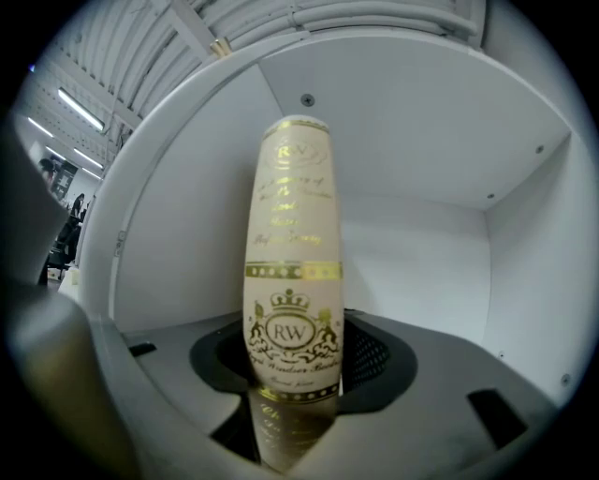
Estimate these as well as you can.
Do you think the point at (361, 258) or the spot near (292, 282) is closer to the camera?
Answer: The spot near (292, 282).
Does the point at (344, 164) appear closer to the camera than the point at (185, 226) in this picture? (Y/N)
Answer: N.
is the camera less than 6 centimetres away from the point at (322, 110)
(Y/N)
Answer: N.
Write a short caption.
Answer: A cream and gold cylindrical item stands in a white compartment.
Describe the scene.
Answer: A tall, pale cylindrical item with gold lettering and a crowned crest stands inside a white compartment, over a dark opening in a grey base. The wide-angle view has black corners. A white ceiling with pipes and strip lights shows at the upper left.
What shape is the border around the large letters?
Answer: An oval
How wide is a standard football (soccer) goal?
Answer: About 7.3 metres
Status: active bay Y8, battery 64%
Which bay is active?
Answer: Bay Y8
